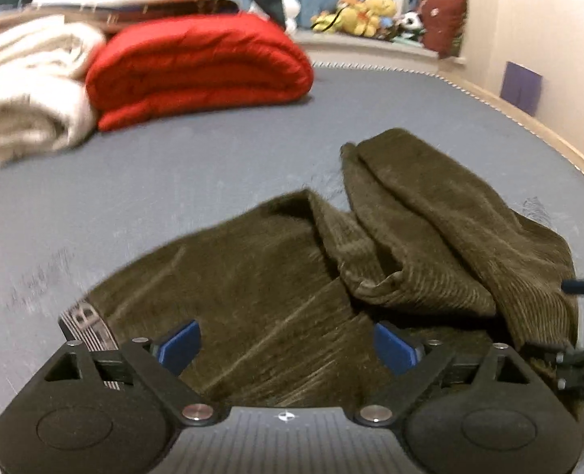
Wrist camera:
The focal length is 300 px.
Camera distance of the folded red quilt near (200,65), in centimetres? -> ~60.7 centimetres
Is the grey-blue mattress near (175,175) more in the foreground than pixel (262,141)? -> yes
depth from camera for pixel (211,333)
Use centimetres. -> ~24.6 centimetres
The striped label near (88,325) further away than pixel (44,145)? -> no
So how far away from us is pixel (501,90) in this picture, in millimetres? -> ~1056 millimetres
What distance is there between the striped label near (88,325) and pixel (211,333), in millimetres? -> ~122 millimetres
